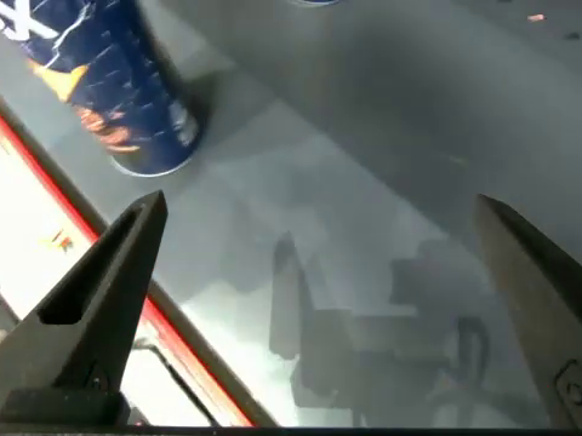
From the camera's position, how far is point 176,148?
24.8cm

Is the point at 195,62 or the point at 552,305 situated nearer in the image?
the point at 552,305

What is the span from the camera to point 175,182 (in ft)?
0.853

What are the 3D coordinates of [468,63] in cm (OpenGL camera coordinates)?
(12.7, 11.0, -28.0)

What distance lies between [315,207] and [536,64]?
188mm

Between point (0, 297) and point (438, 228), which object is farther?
point (0, 297)

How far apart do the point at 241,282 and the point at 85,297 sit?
0.490 ft

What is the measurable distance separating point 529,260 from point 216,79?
0.826 feet

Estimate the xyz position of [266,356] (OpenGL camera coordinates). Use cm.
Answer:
(-1.4, -7.6, -21.7)

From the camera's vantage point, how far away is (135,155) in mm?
239

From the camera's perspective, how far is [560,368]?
3.24 inches

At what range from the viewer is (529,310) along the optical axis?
0.094 m

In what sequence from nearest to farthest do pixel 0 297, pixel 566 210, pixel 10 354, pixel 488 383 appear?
pixel 10 354, pixel 488 383, pixel 566 210, pixel 0 297

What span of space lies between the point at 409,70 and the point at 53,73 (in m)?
0.222

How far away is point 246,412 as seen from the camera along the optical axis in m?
0.208

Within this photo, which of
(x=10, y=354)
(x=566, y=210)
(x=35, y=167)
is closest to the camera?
(x=10, y=354)

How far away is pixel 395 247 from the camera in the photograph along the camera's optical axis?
23.5 cm

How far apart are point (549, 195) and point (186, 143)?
0.228 m

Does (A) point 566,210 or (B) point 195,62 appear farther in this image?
(B) point 195,62

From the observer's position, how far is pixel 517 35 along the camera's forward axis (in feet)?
0.934

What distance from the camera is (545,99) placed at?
10.38 inches

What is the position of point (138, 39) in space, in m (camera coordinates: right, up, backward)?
(-0.069, 0.081, -0.178)

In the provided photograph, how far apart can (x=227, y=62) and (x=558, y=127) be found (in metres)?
0.233
